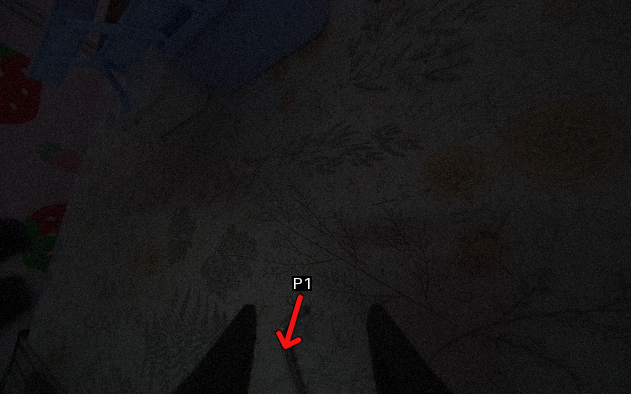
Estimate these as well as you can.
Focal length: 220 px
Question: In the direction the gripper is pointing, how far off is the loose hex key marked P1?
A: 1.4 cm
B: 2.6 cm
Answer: B

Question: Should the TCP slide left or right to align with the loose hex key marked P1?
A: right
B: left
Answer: B

